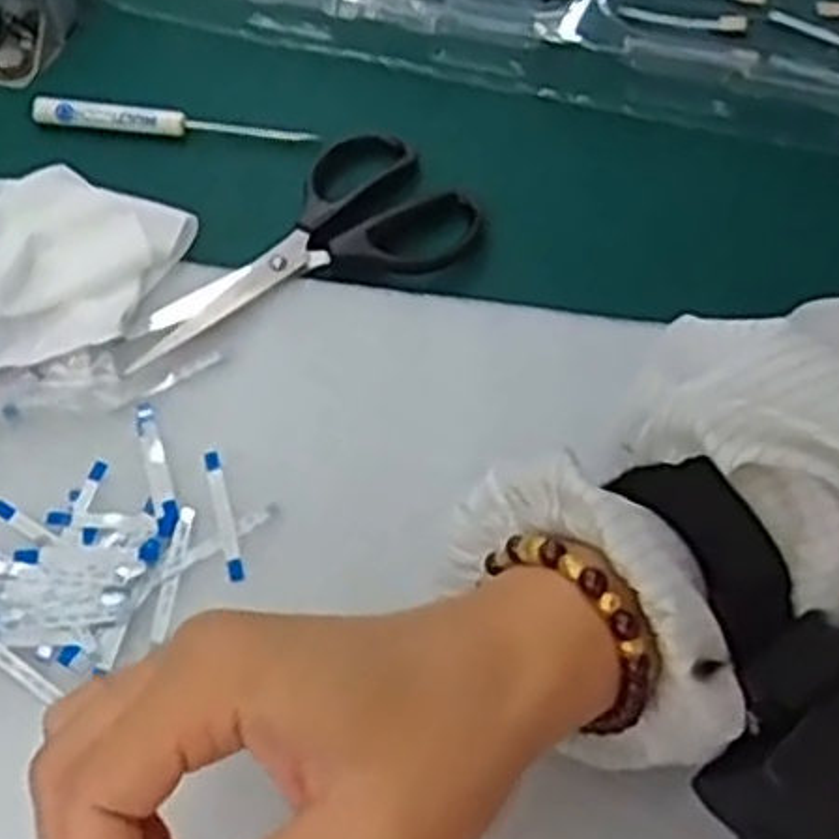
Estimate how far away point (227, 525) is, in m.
0.41
